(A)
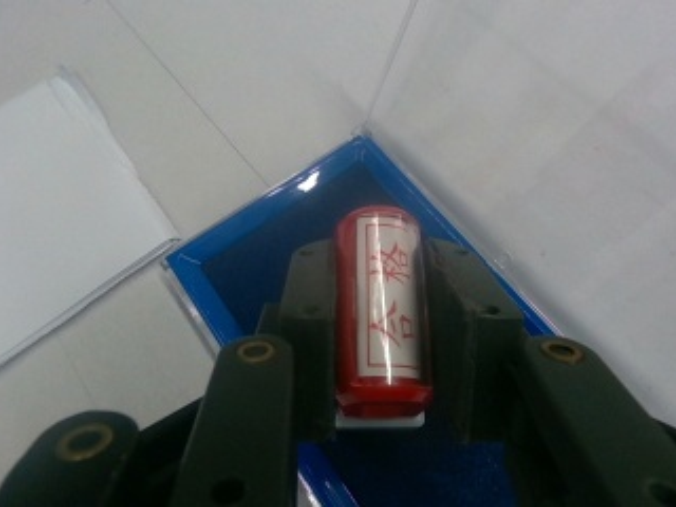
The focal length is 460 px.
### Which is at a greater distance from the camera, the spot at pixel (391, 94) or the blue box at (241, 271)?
The spot at pixel (391, 94)

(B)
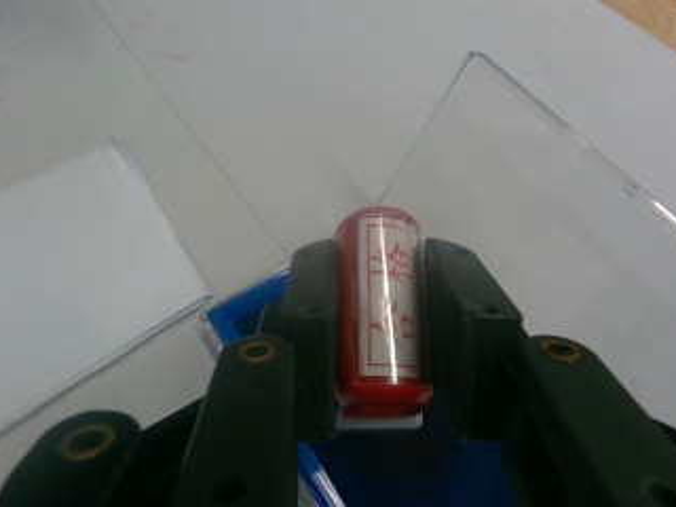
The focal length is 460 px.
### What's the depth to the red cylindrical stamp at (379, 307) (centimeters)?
~9.1 centimetres

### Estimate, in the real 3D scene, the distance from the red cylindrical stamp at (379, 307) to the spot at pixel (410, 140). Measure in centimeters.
~18.1 centimetres

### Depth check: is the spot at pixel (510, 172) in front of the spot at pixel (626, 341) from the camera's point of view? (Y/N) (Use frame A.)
N

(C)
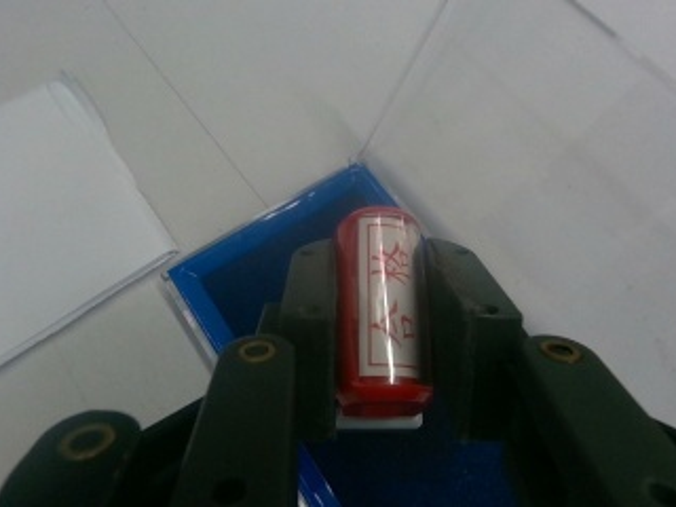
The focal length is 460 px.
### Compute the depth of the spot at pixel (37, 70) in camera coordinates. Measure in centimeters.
~21.0 centimetres

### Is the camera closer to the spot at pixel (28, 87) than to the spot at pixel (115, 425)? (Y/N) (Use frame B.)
N

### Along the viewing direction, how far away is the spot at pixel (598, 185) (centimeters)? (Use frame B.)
~18.0 centimetres

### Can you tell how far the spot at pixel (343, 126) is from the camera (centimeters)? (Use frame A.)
~18.9 centimetres

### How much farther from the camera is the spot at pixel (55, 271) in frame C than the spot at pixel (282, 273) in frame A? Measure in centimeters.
2.2 centimetres

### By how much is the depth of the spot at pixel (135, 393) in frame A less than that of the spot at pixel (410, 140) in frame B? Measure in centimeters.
10.5 centimetres

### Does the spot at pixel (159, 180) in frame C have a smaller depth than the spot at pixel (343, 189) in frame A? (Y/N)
N

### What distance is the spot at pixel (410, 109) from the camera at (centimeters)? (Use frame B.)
~26.6 centimetres

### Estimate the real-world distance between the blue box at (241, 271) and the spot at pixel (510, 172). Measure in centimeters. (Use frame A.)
~10.9 centimetres

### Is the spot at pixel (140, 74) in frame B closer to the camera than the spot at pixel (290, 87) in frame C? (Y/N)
N

